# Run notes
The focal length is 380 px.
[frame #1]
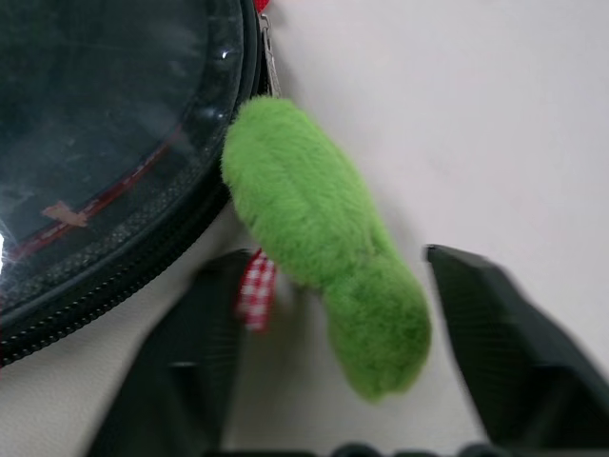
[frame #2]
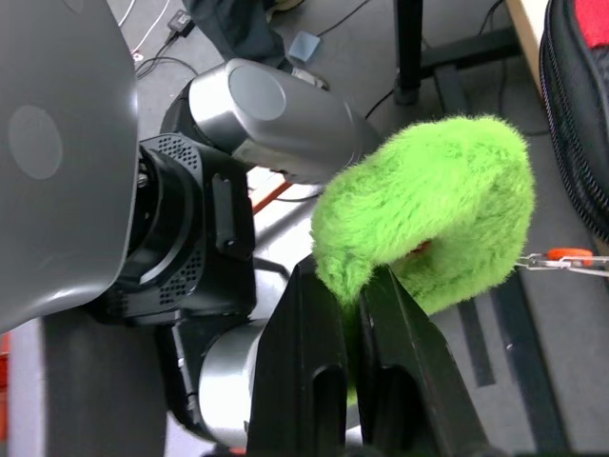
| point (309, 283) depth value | 77 mm |
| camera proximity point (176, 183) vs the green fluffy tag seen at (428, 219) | The green fluffy tag seen at (428, 219) |
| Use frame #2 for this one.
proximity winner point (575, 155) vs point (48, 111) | Point (48, 111) |
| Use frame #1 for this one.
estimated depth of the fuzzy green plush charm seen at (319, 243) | 85 mm |
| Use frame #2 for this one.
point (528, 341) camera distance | 793 mm |
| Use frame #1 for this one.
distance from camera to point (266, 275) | 95 mm |
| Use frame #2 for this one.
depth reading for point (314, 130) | 352 mm |
